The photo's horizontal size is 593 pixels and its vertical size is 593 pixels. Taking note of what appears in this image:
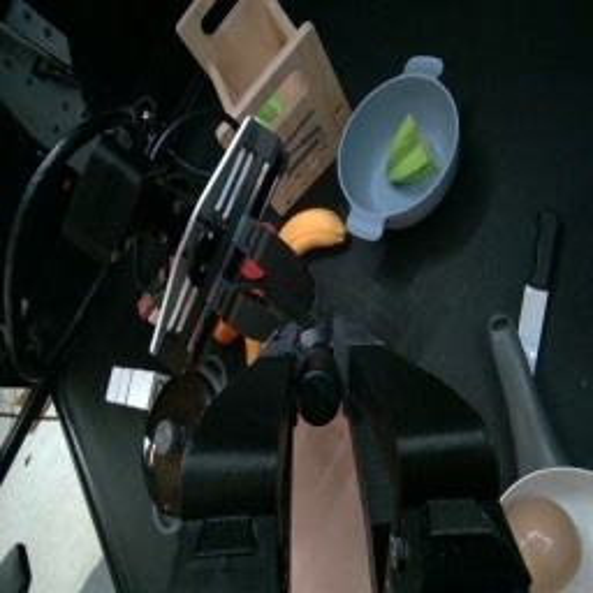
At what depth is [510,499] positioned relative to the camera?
10.66 inches

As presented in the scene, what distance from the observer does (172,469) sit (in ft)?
1.29

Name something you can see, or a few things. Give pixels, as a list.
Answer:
- blue bowl [399,151]
- tan shaft [320,476]

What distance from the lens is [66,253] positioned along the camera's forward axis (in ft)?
2.61
